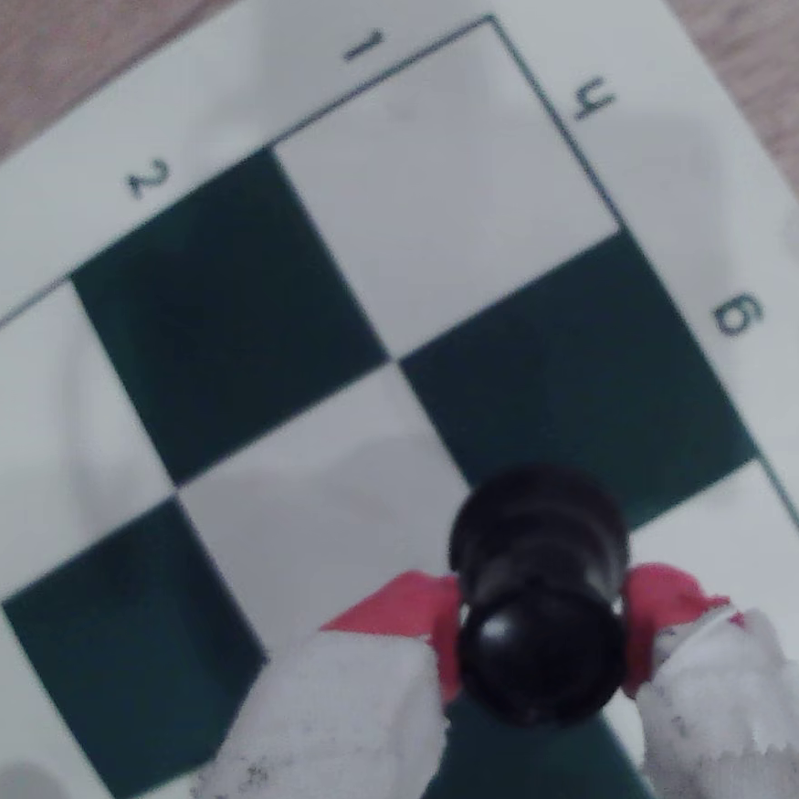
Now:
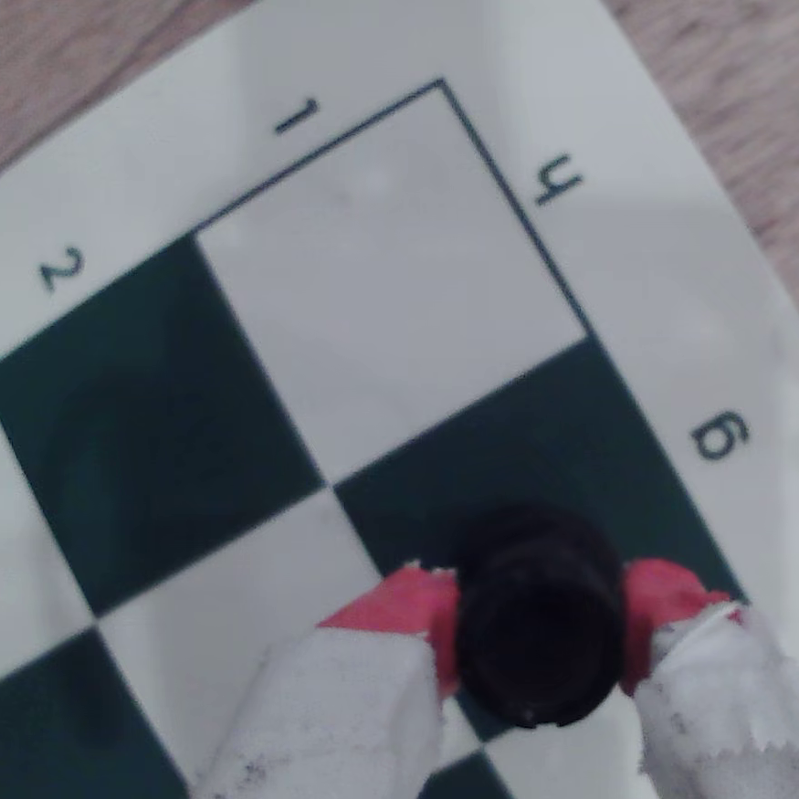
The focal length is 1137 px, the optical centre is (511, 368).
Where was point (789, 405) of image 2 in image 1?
[797, 290]
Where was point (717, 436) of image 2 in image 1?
[734, 315]
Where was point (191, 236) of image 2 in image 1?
[269, 148]
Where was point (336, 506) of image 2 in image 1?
[401, 377]
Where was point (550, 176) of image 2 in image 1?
[586, 96]
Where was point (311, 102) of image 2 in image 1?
[377, 34]
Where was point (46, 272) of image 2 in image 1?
[133, 182]
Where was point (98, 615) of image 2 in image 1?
[178, 485]
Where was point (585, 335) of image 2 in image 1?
[619, 228]
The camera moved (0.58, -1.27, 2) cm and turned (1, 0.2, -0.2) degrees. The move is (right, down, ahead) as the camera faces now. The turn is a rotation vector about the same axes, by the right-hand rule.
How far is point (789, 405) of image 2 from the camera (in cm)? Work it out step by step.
Same point in image 1: (797, 290)
Lens distortion: too large to triangulate
Depth ~ 13.7 cm
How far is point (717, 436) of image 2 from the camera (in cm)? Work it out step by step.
Same point in image 1: (734, 315)
Lens distortion: small
Without the rotation = (734, 315) rotated by (-1, -0.2, 0.2) degrees = (730, 336)
Parallax in y = 336 - 436 = -100 px
Pixels from centre = 336 - 368 = -32 px
Depth = (focal length * move down - pixels from centre * move ahead) / parallax = (1137 * (-1.27) - (-32) * 2) / (-100) = (-1443.99 - (-64)) / (-100) = -1379.99 / (-100) = 13.8 cm
